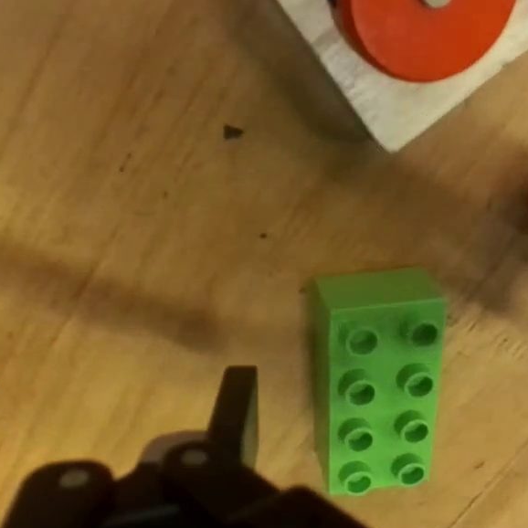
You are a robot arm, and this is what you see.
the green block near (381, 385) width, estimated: 3cm
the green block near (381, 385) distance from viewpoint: 18cm
